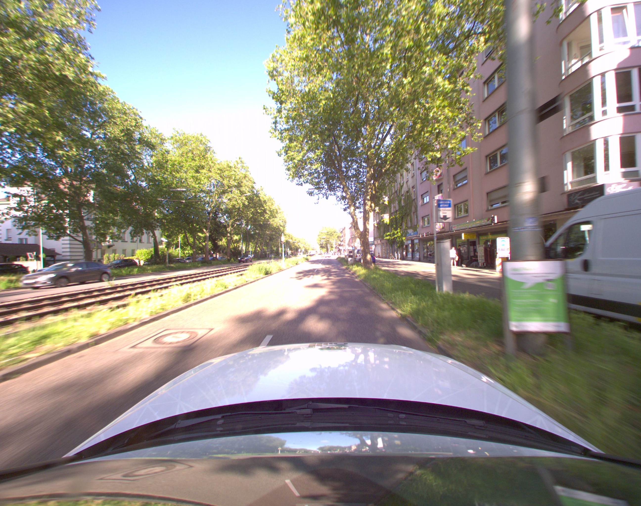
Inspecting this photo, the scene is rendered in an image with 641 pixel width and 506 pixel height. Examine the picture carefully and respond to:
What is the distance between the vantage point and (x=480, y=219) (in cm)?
1942

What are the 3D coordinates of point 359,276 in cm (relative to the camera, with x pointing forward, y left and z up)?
(1384, -202, -140)

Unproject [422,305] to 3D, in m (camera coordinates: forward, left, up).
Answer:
(5.34, -2.17, -1.18)

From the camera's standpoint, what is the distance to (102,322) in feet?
15.4

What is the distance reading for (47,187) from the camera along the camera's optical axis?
20488 mm

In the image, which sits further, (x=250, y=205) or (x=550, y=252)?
(x=250, y=205)

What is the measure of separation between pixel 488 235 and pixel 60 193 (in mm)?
38409

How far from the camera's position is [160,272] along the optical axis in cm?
2694

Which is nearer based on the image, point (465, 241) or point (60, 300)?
point (60, 300)

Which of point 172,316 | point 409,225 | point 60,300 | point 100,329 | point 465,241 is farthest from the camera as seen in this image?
point 409,225

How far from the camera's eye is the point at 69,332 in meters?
4.35

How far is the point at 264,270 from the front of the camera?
15318 mm

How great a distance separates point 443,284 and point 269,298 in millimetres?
7517

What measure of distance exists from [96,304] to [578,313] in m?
12.5

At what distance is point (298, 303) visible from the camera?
7510mm

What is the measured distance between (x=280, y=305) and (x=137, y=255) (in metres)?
56.7

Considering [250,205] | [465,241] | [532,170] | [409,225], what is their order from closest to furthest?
1. [532,170]
2. [465,241]
3. [409,225]
4. [250,205]

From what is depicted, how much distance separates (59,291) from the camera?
13.0 m

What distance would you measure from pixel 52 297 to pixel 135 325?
9252 mm

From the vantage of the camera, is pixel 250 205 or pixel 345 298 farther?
pixel 250 205

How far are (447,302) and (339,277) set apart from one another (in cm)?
1007

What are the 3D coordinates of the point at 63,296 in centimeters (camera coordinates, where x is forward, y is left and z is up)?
(1071, 1165, -197)

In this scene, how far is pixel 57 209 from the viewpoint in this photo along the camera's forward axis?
73.9 feet
